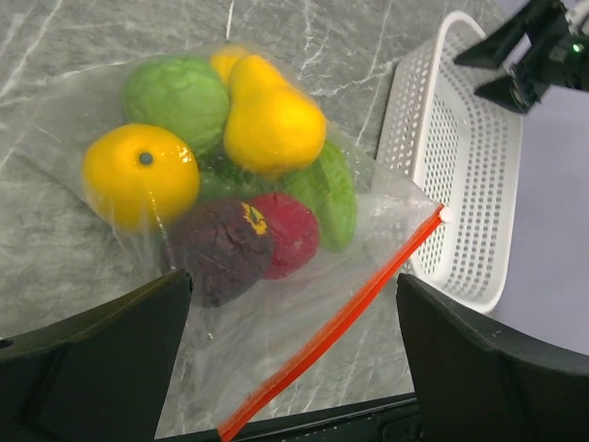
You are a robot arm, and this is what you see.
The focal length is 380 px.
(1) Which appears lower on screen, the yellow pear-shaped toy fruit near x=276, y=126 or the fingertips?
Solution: the fingertips
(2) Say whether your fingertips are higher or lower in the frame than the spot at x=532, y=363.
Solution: higher
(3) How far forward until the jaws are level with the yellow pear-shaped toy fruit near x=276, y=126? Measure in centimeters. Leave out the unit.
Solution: 12.9
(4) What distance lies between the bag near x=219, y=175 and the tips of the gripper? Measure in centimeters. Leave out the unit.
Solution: 12.9
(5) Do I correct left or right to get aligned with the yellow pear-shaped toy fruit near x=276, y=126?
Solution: left
